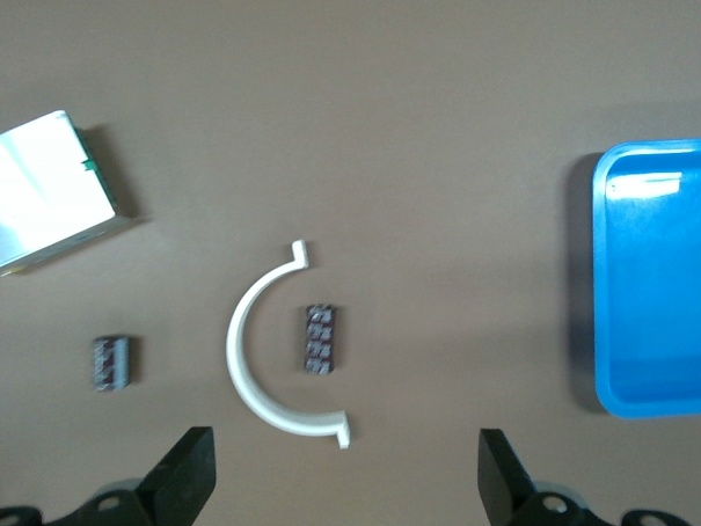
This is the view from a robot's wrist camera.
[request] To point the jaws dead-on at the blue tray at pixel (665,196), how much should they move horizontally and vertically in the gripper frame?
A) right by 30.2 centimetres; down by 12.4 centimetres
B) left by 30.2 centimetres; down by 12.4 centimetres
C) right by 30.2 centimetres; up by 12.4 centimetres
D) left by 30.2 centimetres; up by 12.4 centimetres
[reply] C
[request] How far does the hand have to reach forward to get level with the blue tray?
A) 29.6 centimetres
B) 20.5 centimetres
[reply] A
